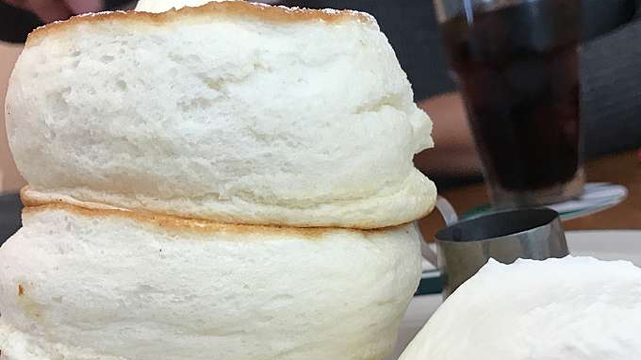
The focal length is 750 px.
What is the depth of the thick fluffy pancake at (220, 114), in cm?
16.6
